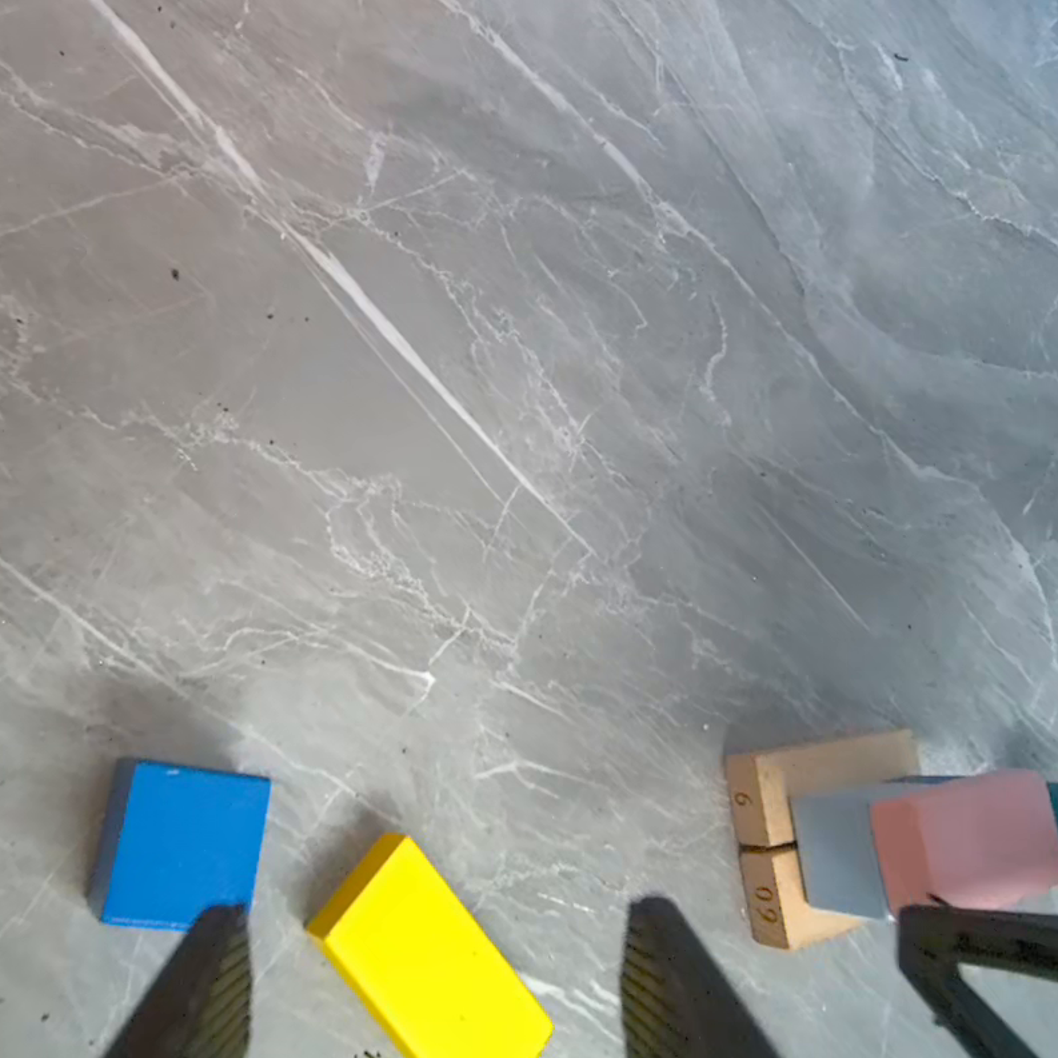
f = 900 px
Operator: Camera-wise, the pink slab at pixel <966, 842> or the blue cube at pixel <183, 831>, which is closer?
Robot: The blue cube.
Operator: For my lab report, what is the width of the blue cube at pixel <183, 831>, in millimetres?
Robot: 32 millimetres.
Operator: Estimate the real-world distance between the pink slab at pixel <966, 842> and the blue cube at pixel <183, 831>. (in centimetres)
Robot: 20.9 centimetres.
